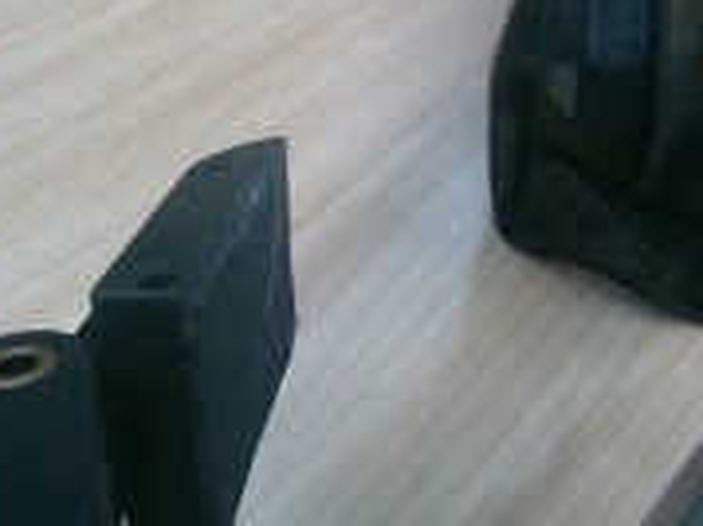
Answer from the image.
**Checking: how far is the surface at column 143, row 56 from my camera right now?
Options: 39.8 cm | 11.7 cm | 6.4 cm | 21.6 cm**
21.6 cm

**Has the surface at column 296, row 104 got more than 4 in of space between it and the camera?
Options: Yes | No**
Yes

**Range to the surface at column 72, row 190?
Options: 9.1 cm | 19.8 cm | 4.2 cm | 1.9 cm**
19.8 cm

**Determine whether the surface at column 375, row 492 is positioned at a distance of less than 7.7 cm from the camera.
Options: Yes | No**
No

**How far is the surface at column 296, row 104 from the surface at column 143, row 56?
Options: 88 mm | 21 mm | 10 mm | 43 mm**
43 mm

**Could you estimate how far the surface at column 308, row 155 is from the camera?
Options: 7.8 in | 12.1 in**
7.8 in

